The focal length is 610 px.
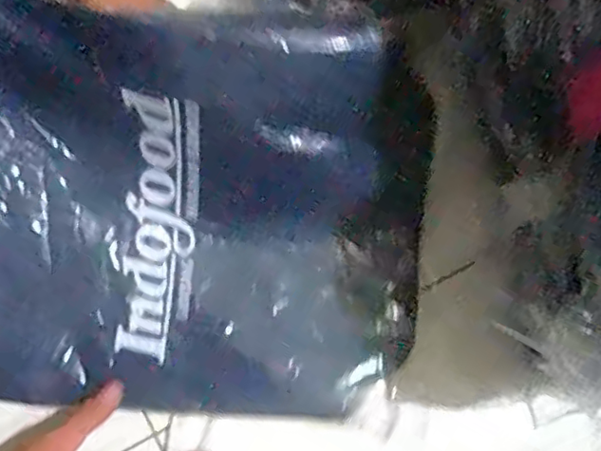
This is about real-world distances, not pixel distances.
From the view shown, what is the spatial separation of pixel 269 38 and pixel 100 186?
172mm

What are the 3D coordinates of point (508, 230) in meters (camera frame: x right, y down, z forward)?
(0.154, 0.004, 0.460)

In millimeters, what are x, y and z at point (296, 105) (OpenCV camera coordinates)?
(-3, -84, 442)

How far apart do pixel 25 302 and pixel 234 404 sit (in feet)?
0.584

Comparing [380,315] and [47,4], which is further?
[380,315]

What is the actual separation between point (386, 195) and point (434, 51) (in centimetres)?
11.1

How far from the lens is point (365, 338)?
18.91 inches

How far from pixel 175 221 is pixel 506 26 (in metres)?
0.279

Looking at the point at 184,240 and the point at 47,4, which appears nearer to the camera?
the point at 47,4

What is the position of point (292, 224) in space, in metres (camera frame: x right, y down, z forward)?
(-0.007, 0.000, 0.489)

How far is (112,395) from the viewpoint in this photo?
1.415 feet

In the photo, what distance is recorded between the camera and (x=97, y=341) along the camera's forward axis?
1.521 ft

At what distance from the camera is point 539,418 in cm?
48.2

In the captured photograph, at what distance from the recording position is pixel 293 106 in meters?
0.442

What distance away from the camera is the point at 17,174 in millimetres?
458

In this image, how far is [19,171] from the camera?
0.458m

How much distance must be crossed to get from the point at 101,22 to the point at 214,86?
9.1cm

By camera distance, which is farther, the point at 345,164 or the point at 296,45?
the point at 345,164

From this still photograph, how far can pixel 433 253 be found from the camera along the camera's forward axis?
49.7 centimetres

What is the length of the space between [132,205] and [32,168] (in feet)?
0.257

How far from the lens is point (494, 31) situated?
0.434 metres
